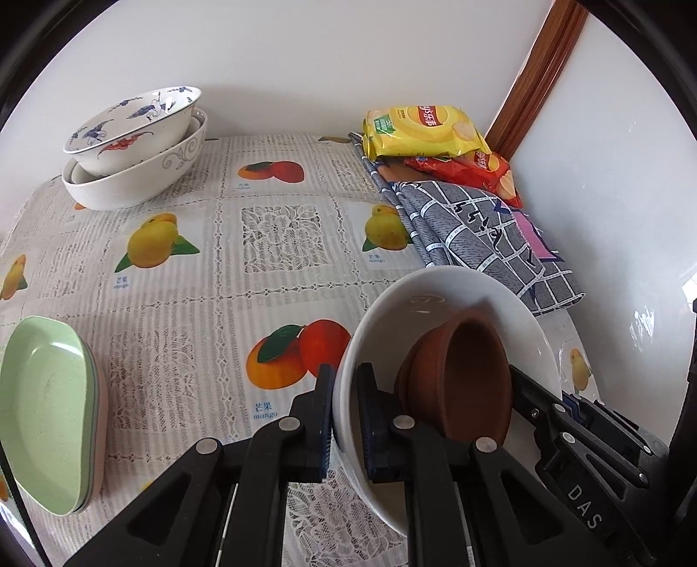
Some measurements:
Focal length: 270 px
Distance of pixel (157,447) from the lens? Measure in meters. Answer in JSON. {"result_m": 0.132}
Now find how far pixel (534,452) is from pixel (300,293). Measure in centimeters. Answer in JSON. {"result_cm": 20.5}
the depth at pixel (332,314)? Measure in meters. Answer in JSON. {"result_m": 0.221}
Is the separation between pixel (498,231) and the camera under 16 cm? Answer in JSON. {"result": false}
